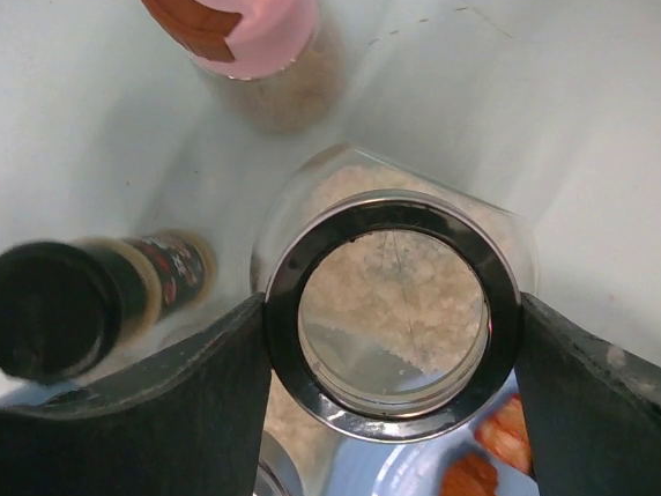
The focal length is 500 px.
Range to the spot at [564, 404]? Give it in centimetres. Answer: 9.7 centimetres.
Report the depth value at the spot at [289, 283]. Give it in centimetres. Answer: 13.3 centimetres.
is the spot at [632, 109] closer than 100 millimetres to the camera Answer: No.
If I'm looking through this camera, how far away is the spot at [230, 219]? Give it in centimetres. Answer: 24.8 centimetres.
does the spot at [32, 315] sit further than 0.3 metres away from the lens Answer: No.
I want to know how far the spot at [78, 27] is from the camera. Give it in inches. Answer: 9.7 inches.
